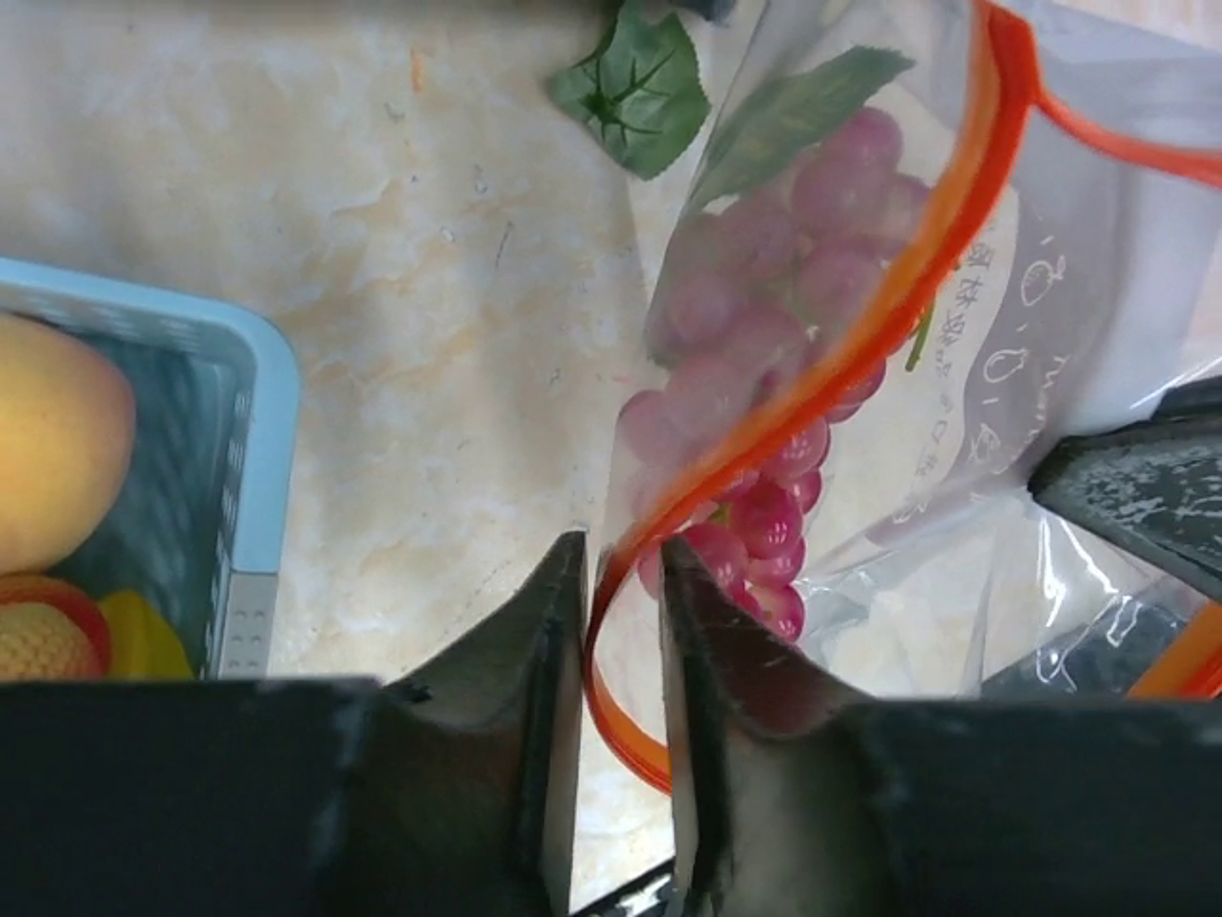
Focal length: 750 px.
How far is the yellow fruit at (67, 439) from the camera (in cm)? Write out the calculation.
Real size ~ 5.7 cm
Edge pixels: (67, 337), (67, 553)
Size in pixels = 553 - 337 = 216 px
Depth = focal length * real size / size in pixels = 750 * 5.7 / 216 = 19.8 cm
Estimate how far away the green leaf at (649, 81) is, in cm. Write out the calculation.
Real size ~ 5.9 cm
Edge pixels: (595, 137), (690, 41)
Size in pixels = sqrt((690 - 595)**2 + (137 - 41)**2) = 135 px
Depth = focal length * real size / size in pixels = 750 * 5.9 / 135 = 32.8 cm
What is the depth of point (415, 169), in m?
0.277
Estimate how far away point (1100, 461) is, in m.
0.115
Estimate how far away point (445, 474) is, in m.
0.289
